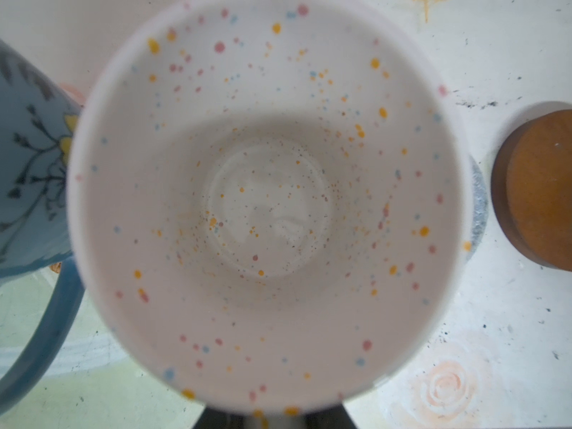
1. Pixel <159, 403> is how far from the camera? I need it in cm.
around 15.7 cm
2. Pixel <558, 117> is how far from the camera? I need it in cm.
around 18.2 cm
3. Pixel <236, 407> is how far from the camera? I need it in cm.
around 5.4 cm
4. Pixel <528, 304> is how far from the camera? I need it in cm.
around 18.8 cm
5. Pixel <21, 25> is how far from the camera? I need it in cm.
around 15.2 cm
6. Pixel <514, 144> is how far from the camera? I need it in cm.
around 17.9 cm
